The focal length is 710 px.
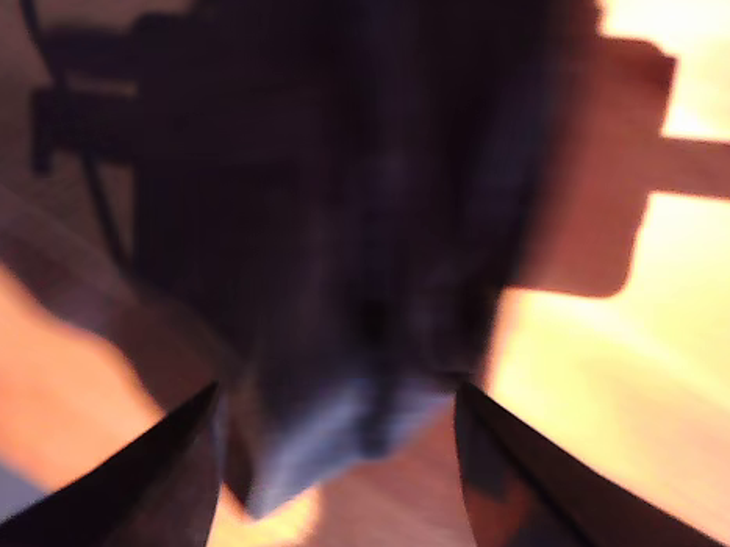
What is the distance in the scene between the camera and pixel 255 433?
0.732 feet

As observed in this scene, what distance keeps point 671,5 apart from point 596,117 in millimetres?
27

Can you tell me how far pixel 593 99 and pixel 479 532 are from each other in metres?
0.099

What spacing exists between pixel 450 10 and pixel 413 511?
0.507ft

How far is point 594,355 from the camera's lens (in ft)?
0.630

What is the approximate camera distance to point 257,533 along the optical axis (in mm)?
254

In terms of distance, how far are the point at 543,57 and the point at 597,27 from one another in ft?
0.041

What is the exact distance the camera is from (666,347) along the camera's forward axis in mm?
187

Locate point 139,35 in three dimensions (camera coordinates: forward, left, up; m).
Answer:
(0.179, 0.058, 0.061)

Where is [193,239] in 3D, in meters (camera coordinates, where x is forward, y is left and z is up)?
(0.202, 0.049, 0.010)

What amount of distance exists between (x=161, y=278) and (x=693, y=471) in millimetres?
159

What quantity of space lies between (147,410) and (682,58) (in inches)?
7.39

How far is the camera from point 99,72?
0.187 metres

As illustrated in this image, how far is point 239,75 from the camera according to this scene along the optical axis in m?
0.176

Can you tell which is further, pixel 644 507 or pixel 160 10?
pixel 160 10

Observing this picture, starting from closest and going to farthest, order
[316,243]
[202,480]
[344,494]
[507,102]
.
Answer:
[202,480] < [507,102] < [316,243] < [344,494]

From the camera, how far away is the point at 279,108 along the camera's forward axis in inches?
6.96

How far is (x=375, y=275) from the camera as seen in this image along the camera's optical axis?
0.618 ft

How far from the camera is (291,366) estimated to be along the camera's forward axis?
20.7 centimetres

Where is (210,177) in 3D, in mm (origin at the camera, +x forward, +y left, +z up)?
(191, 42, 26)

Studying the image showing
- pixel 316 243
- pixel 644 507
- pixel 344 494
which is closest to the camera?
pixel 644 507

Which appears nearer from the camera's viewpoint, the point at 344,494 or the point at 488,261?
the point at 488,261

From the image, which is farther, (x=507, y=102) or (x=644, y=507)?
(x=507, y=102)
